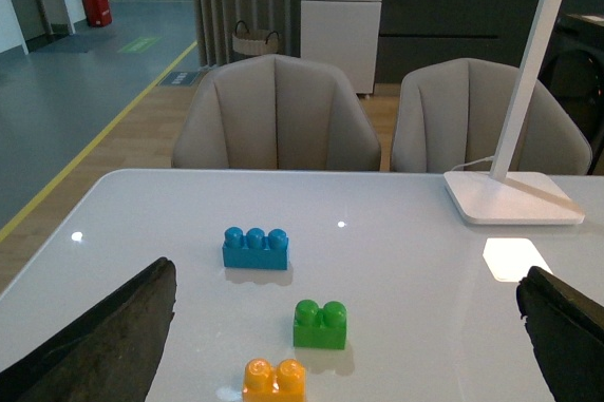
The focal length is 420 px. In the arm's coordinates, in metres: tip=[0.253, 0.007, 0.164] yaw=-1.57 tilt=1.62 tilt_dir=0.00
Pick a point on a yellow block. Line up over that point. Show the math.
Yellow block: pixel (274, 385)
Spot straight below the gripper: below the image
Error right in the image ~ -0.035 m
Error up in the image ~ 0.202 m
Image right, in the arm's axes = (cos(yaw), sin(yaw)) = (cos(-1.57), sin(-1.57)) = (0.001, -1.000)
Image up, in the arm's axes = (-sin(yaw), cos(yaw)) = (1.000, 0.001)
Move = error right * image right + error up * image up = -0.035 * (0.001, -1.000) + 0.202 * (1.000, 0.001) = (0.202, 0.035) m
New position = tip + move = (0.253, 0.007) + (0.202, 0.035) = (0.455, 0.042) m
Distance to move = sqrt(0.202**2 + 0.035**2) = 0.205 m
Already lined up (within 0.02 m)? 0.205 >= 0.02, so no
